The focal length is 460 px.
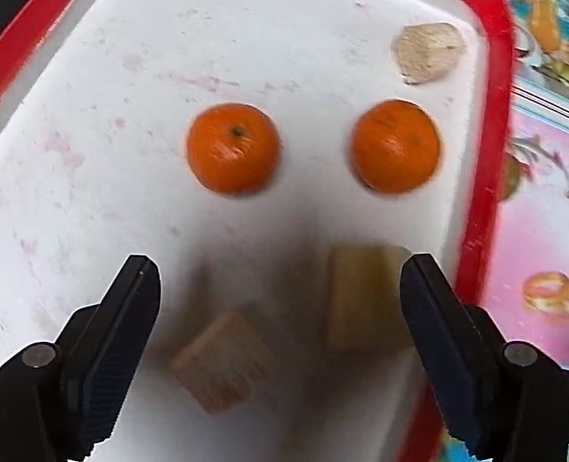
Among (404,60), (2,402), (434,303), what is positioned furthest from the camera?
(404,60)

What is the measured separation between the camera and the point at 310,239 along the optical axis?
179 millimetres

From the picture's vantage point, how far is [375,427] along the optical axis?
0.541 ft

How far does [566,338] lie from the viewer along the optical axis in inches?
7.54

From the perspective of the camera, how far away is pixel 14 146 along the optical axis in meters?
0.167

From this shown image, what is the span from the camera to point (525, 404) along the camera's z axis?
66mm

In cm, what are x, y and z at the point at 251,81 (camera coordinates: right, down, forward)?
(-1.4, -6.4, 19.3)

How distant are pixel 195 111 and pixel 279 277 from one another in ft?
0.249

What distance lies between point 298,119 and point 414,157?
0.177 feet

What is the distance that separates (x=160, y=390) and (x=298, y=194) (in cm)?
9.2

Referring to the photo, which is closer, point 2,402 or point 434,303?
point 2,402

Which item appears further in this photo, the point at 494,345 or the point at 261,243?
the point at 261,243

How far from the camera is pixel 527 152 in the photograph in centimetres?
21.4

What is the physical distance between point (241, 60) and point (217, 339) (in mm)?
124

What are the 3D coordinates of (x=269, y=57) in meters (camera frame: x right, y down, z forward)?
(-0.007, -0.077, 0.197)

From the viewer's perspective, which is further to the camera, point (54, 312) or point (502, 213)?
point (502, 213)

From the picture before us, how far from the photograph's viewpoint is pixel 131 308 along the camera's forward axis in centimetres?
9.8

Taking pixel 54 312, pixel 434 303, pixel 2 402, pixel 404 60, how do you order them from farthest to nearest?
pixel 404 60, pixel 54 312, pixel 434 303, pixel 2 402

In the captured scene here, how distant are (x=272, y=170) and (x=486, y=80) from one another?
0.127 m

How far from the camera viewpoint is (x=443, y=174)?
197 millimetres

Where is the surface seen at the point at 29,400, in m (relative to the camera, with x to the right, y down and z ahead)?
(-0.042, 0.030, 0.066)

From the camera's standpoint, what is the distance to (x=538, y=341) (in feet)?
0.620

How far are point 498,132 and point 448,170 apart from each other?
0.029 metres
